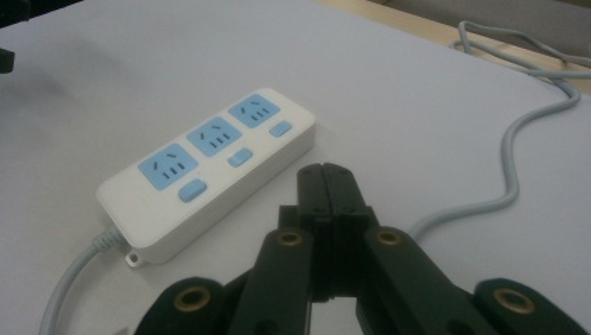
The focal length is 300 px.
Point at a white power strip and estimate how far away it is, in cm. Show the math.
Location: (173, 193)
Opposite edges: (120, 230), (310, 113)
Size in pixels = sqrt((310 - 120)^2 + (230 - 113)^2) = 223 px
True size ≈ 16.4 cm
Depth = focal length * true size / size in pixels = 300 * 16.4 / 223 = 22.1 cm
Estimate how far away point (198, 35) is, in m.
0.401
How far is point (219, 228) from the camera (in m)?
0.223
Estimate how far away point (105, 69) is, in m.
0.357
